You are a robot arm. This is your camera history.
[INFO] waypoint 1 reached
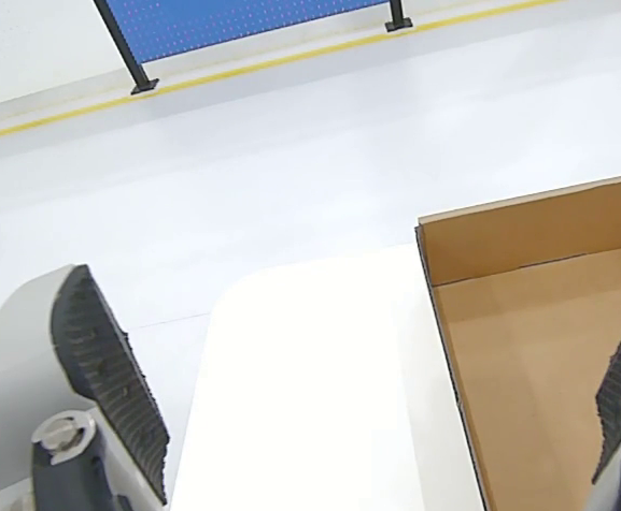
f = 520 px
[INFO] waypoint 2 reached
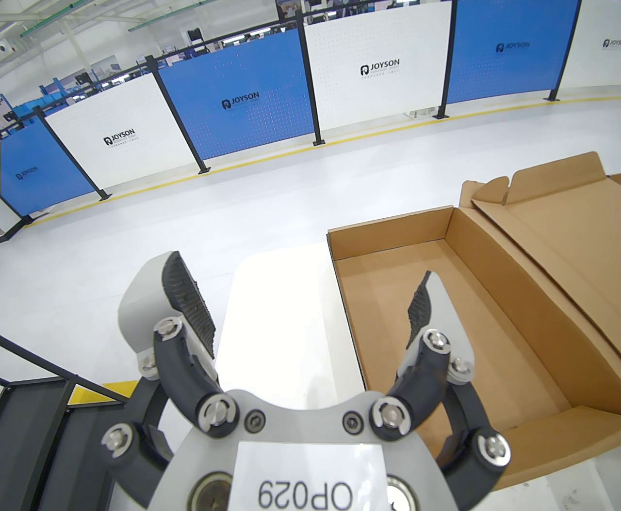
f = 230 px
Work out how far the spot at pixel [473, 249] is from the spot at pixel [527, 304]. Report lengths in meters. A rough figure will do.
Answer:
0.1 m
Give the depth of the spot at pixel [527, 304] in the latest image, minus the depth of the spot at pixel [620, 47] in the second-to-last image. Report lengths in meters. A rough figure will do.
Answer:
-1.8 m
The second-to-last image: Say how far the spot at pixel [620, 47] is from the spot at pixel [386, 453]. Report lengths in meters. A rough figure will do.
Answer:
2.3 m
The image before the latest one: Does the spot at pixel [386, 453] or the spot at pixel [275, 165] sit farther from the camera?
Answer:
the spot at pixel [275, 165]
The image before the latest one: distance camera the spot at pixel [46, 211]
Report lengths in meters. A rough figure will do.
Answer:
2.1 m
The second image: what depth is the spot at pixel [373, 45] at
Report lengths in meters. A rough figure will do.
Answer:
2.1 m
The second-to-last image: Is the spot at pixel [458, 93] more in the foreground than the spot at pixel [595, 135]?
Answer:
nope
